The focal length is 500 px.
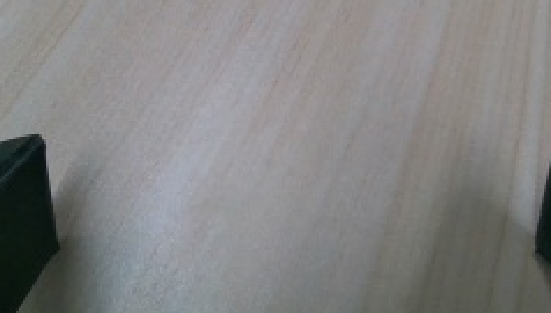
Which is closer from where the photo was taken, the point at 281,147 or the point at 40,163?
the point at 40,163

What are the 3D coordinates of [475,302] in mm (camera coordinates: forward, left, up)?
(101, -38, -28)

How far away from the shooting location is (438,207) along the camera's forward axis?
107mm

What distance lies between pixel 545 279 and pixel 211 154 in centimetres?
7.1

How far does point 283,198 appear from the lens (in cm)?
10.5

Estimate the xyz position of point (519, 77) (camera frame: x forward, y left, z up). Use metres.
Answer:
(0.120, -0.057, 0.019)

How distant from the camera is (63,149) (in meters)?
0.10

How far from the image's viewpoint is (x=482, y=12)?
12.6 centimetres

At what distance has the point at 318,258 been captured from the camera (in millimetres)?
101

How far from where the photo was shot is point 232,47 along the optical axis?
0.12m

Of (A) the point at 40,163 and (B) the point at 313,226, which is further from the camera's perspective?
(B) the point at 313,226

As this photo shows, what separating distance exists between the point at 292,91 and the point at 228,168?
0.077 ft

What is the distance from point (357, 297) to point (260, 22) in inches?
2.61

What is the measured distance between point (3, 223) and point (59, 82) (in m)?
0.05

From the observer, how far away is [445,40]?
122 mm

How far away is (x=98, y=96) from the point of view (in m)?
0.11

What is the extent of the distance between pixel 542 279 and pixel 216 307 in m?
0.06

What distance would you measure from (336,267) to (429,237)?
0.02 metres

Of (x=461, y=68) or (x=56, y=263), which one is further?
(x=461, y=68)

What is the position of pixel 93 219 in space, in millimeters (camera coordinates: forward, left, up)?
(100, 37, -13)

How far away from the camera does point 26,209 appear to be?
0.07 metres
